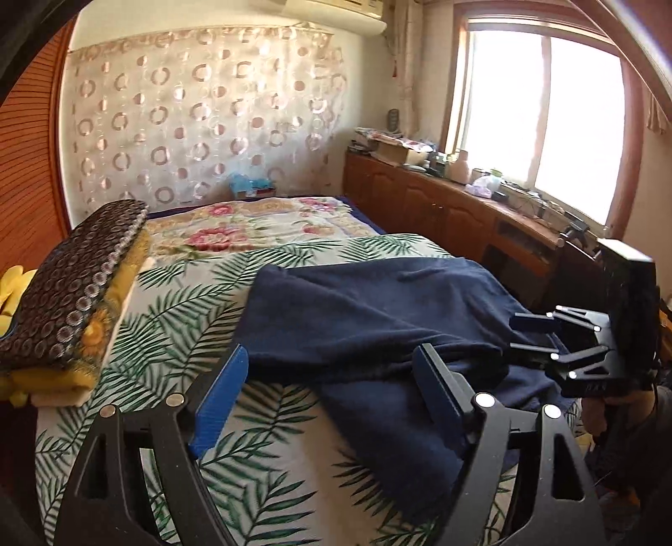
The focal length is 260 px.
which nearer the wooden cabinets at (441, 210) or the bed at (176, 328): the bed
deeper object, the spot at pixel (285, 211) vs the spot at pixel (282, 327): the spot at pixel (285, 211)
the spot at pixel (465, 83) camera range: 1.35 m
